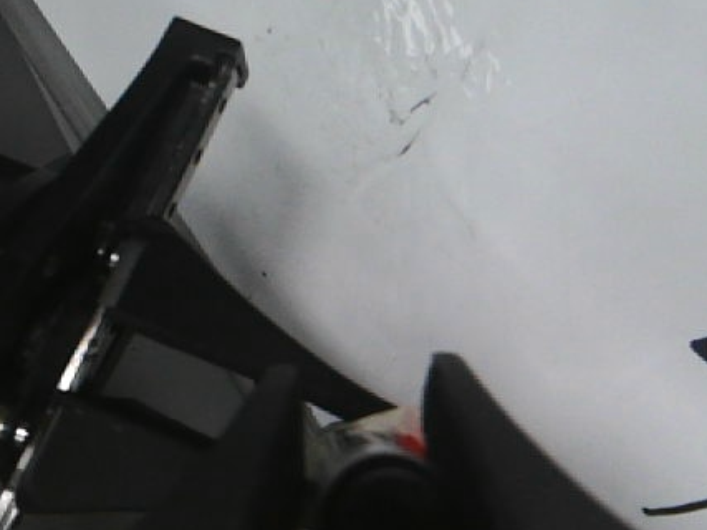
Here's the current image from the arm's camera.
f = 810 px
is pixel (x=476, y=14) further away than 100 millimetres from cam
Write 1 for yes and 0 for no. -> 1
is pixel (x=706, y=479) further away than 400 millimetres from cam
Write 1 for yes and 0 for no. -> 0
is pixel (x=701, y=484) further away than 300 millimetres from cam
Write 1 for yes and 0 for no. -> 0
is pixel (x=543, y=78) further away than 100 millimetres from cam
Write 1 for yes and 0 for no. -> 1
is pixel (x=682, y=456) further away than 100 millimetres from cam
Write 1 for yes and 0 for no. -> 1
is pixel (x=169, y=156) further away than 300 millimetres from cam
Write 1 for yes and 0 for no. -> 0
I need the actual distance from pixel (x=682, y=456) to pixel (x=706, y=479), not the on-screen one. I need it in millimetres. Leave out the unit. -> 7
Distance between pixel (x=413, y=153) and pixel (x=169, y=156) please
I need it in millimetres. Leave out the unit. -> 106
